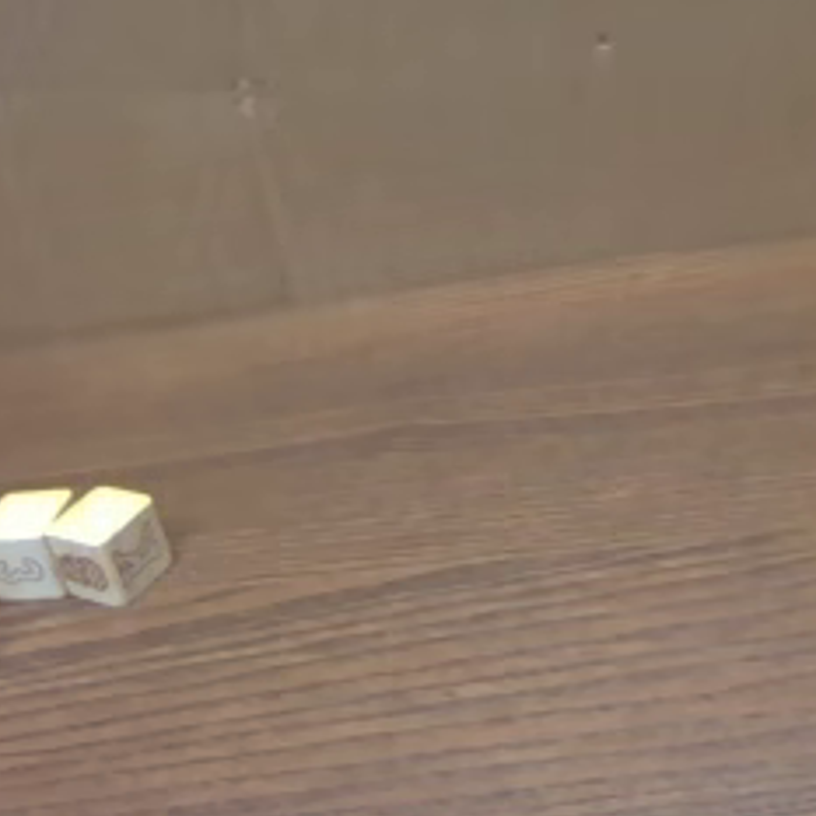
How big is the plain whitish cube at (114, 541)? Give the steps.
Physical size ~ 4.6 cm
Edge pixels: (67, 589), (154, 502)
Size in pixels = sqrt((154 - 67)**2 + (589 - 502)**2) = 123 px
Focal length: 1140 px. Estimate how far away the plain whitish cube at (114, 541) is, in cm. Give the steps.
Distance = focal length * physical size / size in pixels = 1140 * 4.6 / 123 = 42.6 cm
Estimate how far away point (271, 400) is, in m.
0.55
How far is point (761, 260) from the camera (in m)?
0.61
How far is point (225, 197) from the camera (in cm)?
62.5
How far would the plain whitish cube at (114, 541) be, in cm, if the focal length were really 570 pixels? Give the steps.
Distance = focal length * physical size / size in pixels = 570 * 4.6 / 123 = 21.3 cm
